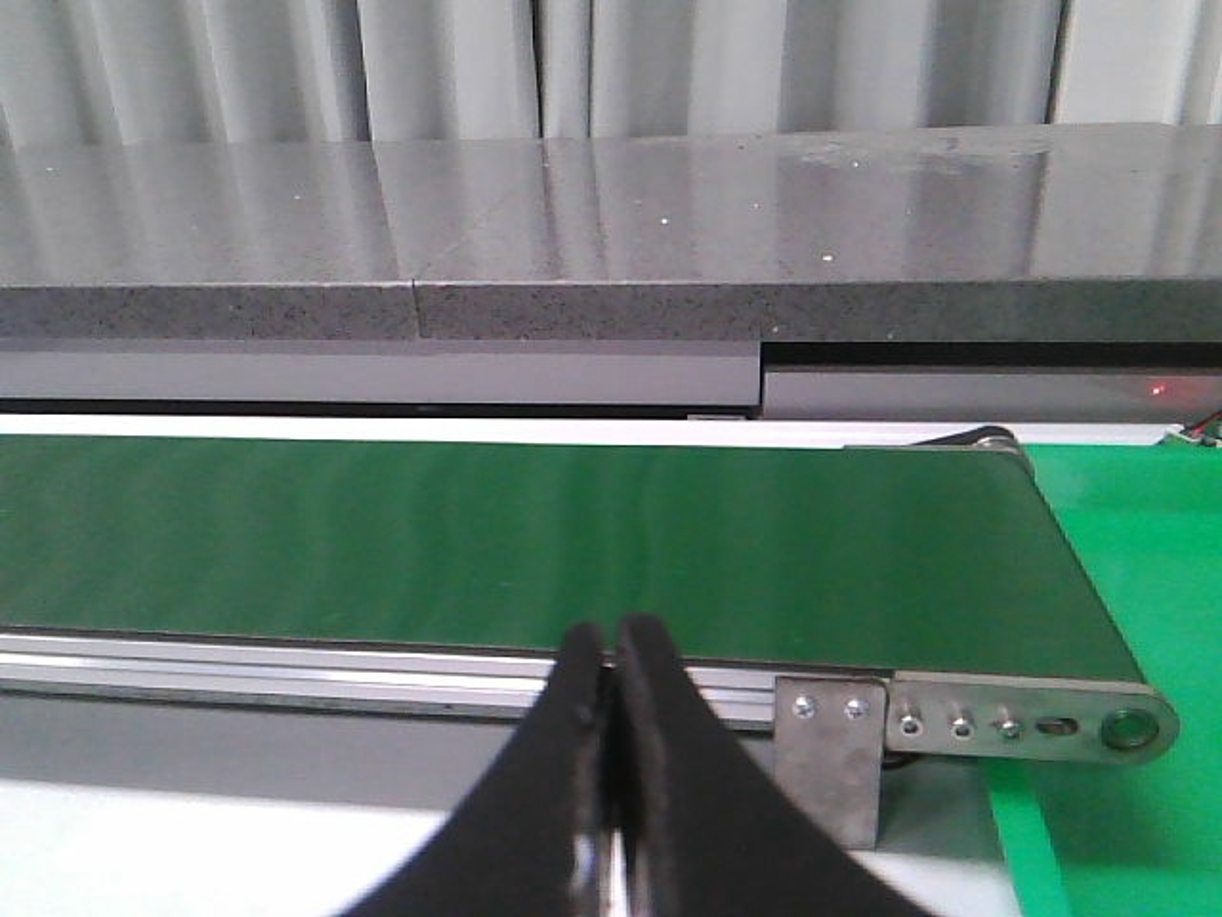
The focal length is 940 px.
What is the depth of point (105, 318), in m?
0.63
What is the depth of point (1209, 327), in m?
0.55
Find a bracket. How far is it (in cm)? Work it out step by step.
Pixel: (829, 721)
Opposite edges: (777, 758), (881, 765)
Size in the image = √((881 - 777)² + (765 - 758)²) = 104 px
Real size ≈ 3.2 cm
Distance = focal length × real size / size in the image = 940 × 3.2 / 104 = 28.9 cm
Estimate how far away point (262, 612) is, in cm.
32.8
